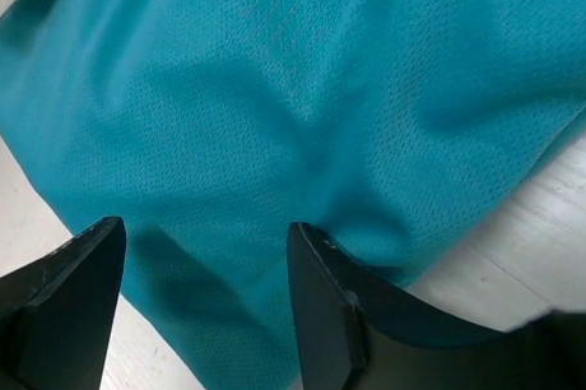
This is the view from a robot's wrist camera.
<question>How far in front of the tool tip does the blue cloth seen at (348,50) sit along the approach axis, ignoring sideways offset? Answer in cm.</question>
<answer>About 3.0 centimeters</answer>
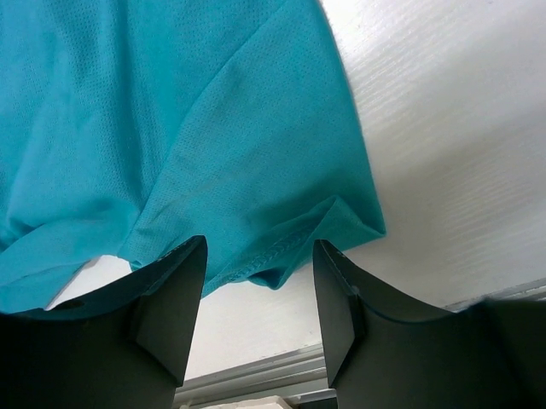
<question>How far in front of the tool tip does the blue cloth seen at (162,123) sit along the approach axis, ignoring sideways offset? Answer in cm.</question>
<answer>About 5.6 centimeters</answer>
